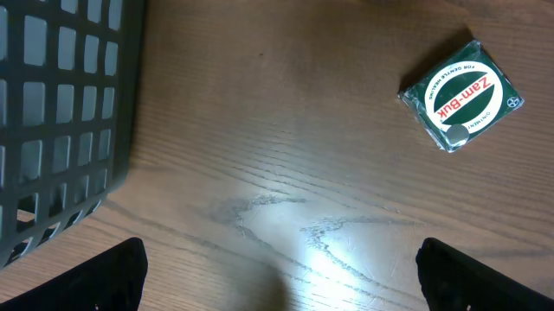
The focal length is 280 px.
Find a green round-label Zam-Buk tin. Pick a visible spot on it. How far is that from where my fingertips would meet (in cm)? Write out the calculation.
Where the fingertips would meet: at (276, 255), depth ≈ 9.5 cm
Green round-label Zam-Buk tin: at (464, 96), depth ≈ 21.5 cm
Ahead = object depth - fingertip depth = 21.5 - 9.5 = 12.0 cm
Right of the fingertips ≈ 14.4 cm
Down from the fingertips ≈ -8.0 cm
Distance = sqrt(ahead^2 + right^2 + down^2) = sqrt(12.0^2 + 14.4^2 + (-8.0)^2) = 20.4 cm
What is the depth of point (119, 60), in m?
0.24
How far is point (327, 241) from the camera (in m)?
0.28
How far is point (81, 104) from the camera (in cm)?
20.3
